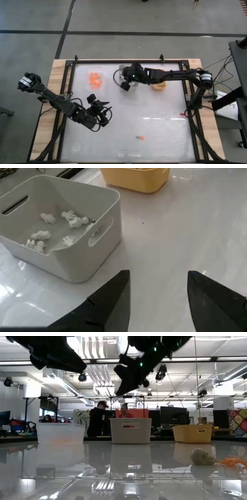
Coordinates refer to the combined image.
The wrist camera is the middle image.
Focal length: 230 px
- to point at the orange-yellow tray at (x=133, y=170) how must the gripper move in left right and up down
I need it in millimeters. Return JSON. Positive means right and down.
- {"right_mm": -22, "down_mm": -34}
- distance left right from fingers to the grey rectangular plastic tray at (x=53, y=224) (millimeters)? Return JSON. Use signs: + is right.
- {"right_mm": -174}
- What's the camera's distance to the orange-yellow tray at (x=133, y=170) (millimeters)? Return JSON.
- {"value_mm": 440}
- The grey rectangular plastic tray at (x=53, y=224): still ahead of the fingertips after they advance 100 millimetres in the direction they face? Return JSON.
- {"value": true}
